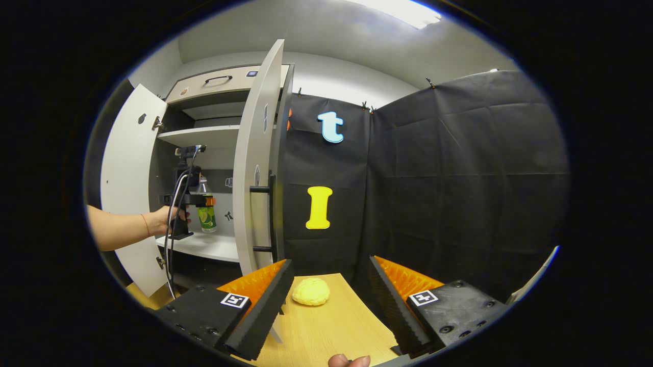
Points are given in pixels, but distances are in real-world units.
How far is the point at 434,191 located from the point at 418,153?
26.6 centimetres

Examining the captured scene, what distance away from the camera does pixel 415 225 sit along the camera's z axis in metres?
0.784

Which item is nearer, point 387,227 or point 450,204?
point 450,204

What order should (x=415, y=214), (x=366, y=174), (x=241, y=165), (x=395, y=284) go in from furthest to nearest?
(x=366, y=174) → (x=415, y=214) → (x=241, y=165) → (x=395, y=284)

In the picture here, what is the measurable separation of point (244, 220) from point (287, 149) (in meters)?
0.913

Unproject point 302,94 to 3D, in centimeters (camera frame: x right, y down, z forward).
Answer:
(-19.7, -82.7, 107.1)

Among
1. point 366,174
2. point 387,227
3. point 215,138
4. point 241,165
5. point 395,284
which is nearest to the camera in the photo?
point 395,284

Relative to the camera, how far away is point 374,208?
3.603ft

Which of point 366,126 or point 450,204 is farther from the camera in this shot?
point 366,126

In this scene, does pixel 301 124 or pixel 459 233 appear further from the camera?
pixel 301 124

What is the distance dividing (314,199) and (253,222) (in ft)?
2.793

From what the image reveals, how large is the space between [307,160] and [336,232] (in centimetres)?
60.6

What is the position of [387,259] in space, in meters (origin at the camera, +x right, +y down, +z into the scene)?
(0.392, 0.534, 0.920)

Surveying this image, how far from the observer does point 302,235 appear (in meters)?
1.045

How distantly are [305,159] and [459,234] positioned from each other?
3.332 feet

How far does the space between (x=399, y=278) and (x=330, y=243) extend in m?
1.092

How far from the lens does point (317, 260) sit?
1.078 m

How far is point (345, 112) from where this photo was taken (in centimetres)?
116.9

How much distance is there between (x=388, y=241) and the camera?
94.6cm

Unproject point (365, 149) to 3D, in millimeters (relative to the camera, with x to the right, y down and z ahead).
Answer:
(286, -335, 1203)

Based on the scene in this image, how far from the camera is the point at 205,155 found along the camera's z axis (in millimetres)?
608

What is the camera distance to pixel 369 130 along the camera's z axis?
48.74 inches

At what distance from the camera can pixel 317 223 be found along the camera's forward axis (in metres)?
1.080
